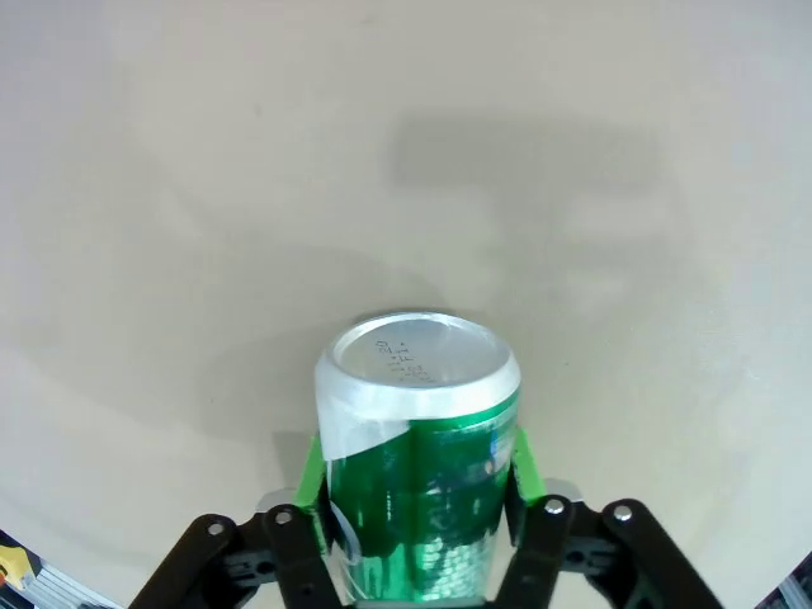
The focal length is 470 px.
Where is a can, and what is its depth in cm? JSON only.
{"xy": [419, 387], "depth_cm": 9.5}
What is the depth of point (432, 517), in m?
0.10
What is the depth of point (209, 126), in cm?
11.9
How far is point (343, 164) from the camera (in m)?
0.12
